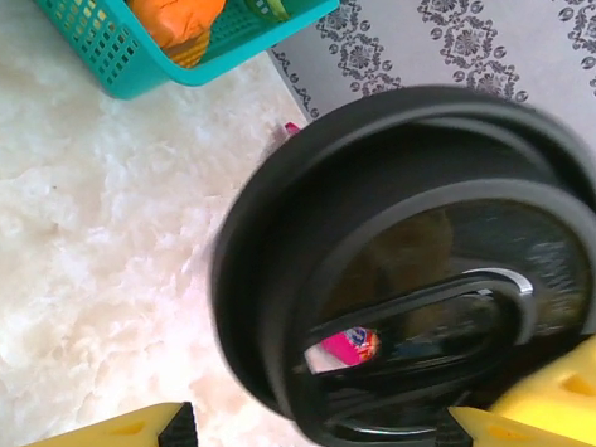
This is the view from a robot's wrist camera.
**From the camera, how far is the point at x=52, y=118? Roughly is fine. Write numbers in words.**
Forty-one centimetres.

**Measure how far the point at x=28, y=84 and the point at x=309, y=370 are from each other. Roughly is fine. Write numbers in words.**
Forty-one centimetres.

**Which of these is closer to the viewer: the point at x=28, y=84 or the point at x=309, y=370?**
The point at x=309, y=370.

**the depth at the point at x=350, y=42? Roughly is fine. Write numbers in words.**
Sixty-nine centimetres.

